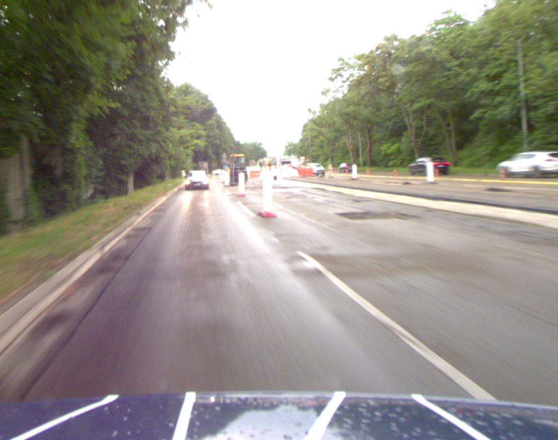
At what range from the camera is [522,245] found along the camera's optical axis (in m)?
9.37

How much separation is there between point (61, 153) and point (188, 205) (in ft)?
19.1

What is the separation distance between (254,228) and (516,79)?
29.9m

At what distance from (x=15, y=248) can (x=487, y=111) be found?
39269 millimetres

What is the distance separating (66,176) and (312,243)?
12559 mm

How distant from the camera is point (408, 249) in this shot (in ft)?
29.0

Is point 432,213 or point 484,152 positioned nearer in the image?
point 432,213

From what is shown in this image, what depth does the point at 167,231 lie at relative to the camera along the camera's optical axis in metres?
11.4

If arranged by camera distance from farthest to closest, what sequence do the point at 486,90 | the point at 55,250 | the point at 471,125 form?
1. the point at 471,125
2. the point at 486,90
3. the point at 55,250

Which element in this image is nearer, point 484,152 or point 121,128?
point 121,128

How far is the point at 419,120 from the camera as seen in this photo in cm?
5690

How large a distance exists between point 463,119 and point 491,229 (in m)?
41.7

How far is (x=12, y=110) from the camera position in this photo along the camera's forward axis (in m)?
10.1

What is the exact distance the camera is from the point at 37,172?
16286mm

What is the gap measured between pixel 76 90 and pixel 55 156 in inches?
210

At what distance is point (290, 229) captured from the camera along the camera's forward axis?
1162cm

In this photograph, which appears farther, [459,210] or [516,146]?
[516,146]

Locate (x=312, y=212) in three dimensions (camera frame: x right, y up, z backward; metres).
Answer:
(0.93, 0.29, -15.21)

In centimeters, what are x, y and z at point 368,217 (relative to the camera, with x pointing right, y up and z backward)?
(258, 13, -1462)

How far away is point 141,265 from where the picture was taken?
757 centimetres

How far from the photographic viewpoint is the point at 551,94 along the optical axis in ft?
110

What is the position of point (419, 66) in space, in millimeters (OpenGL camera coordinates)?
(12273, 14217, -42363)

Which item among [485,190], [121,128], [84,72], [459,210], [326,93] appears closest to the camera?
[84,72]
